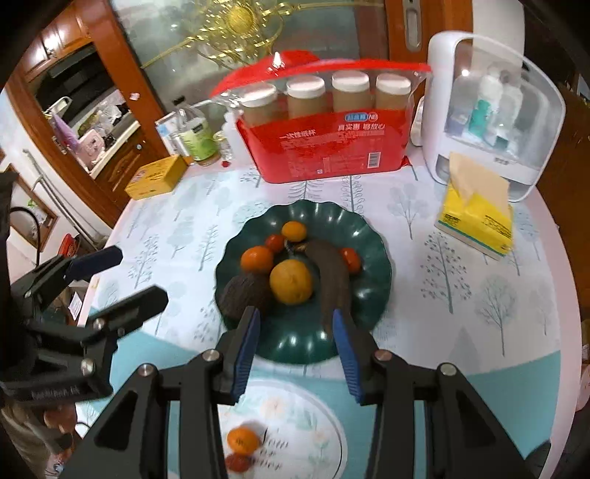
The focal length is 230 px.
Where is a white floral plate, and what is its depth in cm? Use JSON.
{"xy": [313, 423], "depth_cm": 21.6}
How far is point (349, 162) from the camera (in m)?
0.367
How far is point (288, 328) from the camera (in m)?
0.280
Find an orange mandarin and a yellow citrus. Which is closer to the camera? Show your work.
Orange mandarin: pixel (257, 259), depth ~ 29.8 cm
Yellow citrus: pixel (291, 280), depth ~ 25.7 cm
Depths: 25.7 < 29.8
Closer: yellow citrus
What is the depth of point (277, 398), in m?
0.240
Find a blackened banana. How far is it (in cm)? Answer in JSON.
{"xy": [329, 272], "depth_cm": 25.4}
